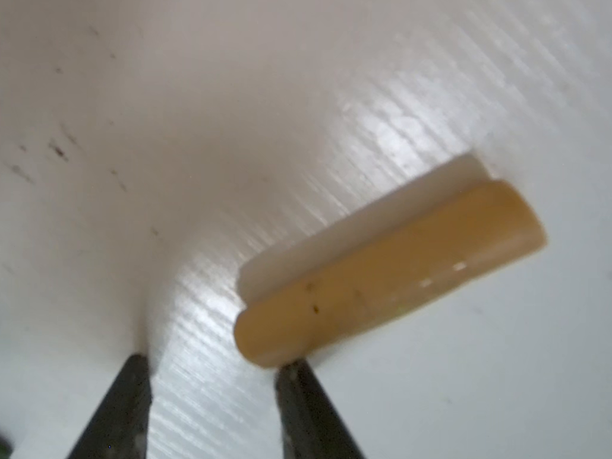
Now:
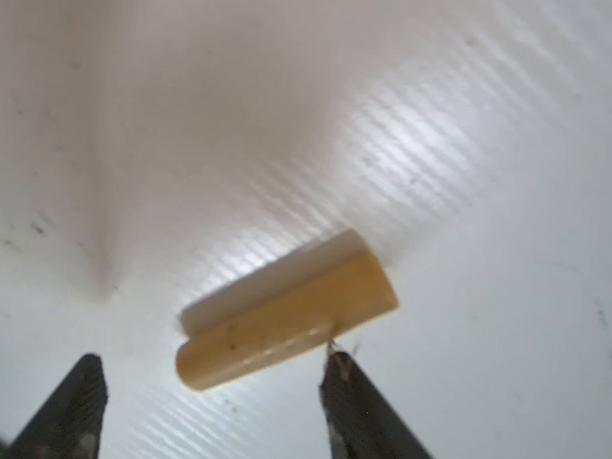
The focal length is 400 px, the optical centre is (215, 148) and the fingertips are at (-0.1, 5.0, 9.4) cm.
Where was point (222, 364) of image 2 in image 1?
[298, 332]
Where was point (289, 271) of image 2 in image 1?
[386, 211]
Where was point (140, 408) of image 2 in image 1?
[175, 393]
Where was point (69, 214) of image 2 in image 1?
[100, 130]
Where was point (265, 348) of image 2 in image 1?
[361, 308]
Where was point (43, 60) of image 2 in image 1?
out of view
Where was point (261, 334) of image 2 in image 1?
[355, 291]
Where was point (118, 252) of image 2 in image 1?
[161, 185]
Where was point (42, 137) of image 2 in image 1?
[69, 16]
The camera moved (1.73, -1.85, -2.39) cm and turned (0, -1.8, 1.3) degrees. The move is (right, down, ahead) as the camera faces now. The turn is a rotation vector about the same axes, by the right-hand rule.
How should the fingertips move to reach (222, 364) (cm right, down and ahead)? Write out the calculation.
Match in image 1: (298, 332)
Lens distortion: small
With the camera's turn undone = (298, 332) rotated by (0, 1.8, -1.3) degrees = (315, 331)
Shift in x = 315 - 222 = 93 px
Pixels from centre = 315 - 215 = 100 px
Depth = (focal length * move right - pixels from centre * move ahead) / shift = (400 * 1.73 - 100 * (-2.39)) / 93 = (692 - (-239)) / 93 = 931 / 93 = 10.0 cm
Right of the camera ≈ 0.2 cm
Down from the camera ≈ 5.1 cm
Offset = (right, down, depth) - fingertips = (0.2, 5.1, 10.0) - (-0.1, 5.0, 9.4) = (0.3, 0.1, 0.6) cm
Between the fingers? yes
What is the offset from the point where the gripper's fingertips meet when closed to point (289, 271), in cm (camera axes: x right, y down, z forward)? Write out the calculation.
Match in image 1: (386, 211)
Lens distortion: small
With the camera's turn undone = (386, 211) rotated by (0, 1.8, -1.3) degrees = (402, 208)
Shift in x = 402 - 289 = 113 px
Pixels from centre = 402 - 215 = 187 px
Depth = (focal length * move right - pixels from centre * move ahead) / shift = (400 * 1.73 - 187 * (-2.39)) / 113 = (692 - (-446.93)) / 113 = 1138.93 / 113 = 10.1 cm
Right of the camera ≈ 1.9 cm
Down from the camera ≈ 2.9 cm
Offset = (right, down, depth) - fingertips = (1.9, 2.9, 10.1) - (-0.1, 5.0, 9.4) = (2.0, -2.1, 0.7) cm
Between the fingers? no
